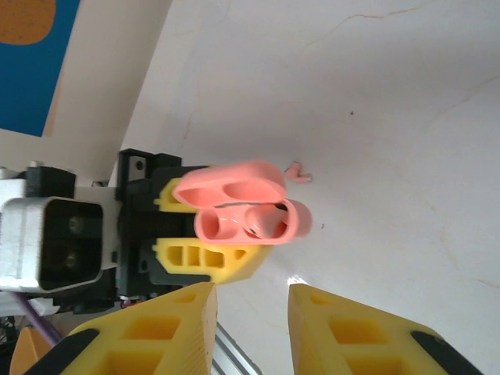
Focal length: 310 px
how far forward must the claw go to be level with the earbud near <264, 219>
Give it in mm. 47 mm
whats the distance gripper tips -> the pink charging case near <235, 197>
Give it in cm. 6 cm
